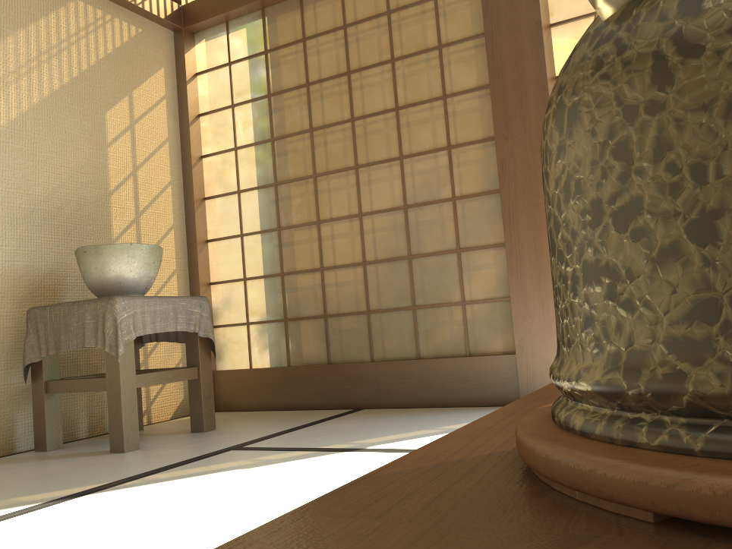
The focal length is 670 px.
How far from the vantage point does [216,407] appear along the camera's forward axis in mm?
3800

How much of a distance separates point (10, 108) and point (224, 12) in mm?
1353

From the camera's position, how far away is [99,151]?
3.40m

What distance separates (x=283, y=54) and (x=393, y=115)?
80 centimetres

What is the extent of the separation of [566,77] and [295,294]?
345 centimetres

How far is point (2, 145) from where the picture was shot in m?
2.94

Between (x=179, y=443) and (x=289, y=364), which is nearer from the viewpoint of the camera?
(x=179, y=443)

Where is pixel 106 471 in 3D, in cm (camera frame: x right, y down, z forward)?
(-84, 64, 218)

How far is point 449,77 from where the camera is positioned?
3.25 m

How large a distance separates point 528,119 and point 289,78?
1.40m

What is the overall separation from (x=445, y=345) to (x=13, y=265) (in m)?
1.96

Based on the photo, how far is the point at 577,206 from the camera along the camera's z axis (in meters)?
0.20

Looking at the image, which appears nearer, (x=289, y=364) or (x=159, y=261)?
(x=159, y=261)

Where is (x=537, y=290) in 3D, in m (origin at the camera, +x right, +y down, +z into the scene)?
(0.75, 0.07, 2.93)

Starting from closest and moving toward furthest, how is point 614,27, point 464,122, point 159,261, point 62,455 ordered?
point 614,27, point 62,455, point 159,261, point 464,122

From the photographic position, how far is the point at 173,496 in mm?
1728

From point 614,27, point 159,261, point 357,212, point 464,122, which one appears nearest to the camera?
point 614,27

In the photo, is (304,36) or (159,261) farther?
(304,36)

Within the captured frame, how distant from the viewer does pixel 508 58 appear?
3023 millimetres

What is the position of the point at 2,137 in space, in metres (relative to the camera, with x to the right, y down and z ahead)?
(-1.58, -0.59, 2.94)

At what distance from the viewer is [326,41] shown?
359 cm

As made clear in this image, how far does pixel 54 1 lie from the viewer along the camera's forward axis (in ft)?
10.7

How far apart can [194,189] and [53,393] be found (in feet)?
4.93
